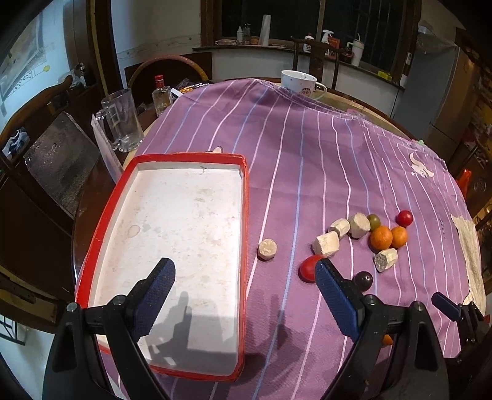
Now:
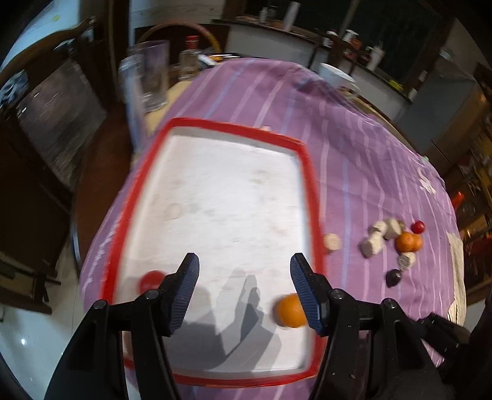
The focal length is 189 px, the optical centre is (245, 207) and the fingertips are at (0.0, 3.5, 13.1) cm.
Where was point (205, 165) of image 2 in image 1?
[159, 191]
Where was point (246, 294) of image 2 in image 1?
[176, 297]
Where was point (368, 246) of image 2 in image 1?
[318, 249]
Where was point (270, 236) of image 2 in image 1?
[204, 246]
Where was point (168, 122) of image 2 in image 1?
[130, 160]
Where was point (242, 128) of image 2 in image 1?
[190, 154]
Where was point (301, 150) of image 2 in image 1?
[243, 163]
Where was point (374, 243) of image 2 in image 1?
[323, 244]
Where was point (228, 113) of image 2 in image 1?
[184, 142]
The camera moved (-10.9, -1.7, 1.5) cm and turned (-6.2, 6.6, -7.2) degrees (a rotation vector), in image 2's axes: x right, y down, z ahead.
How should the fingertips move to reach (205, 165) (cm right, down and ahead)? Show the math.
In image 1: (159, 191)
Lens distortion: too large to triangulate
Depth ~ 24.0 cm
Right of the camera ~ -5.1 cm
Down from the camera ~ -5.5 cm
Offset = (right, down, depth) - fingertips = (-5.1, -5.5, 24.0) - (0.0, 3.5, 13.1) = (-5.1, -9.0, 10.9) cm
Is that point where the fingertips would close? no
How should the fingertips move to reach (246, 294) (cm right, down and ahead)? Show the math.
In image 1: (176, 297)
Lens distortion: too large to triangulate
Depth ~ 17.2 cm
Right of the camera ~ 0.1 cm
Down from the camera ~ 8.5 cm
Offset = (right, down, depth) - fingertips = (0.1, 8.5, 17.2) - (0.0, 3.5, 13.1) = (0.1, 5.0, 4.1) cm
Is that point where the fingertips would close? no
